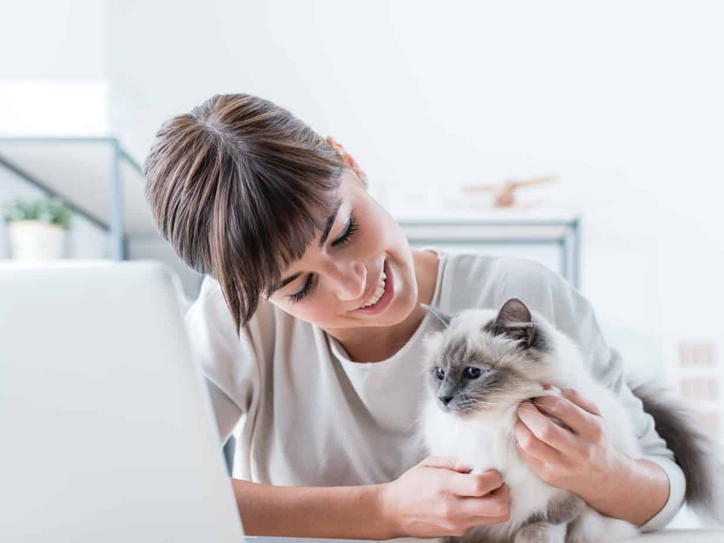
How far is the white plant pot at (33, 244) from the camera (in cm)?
234.0
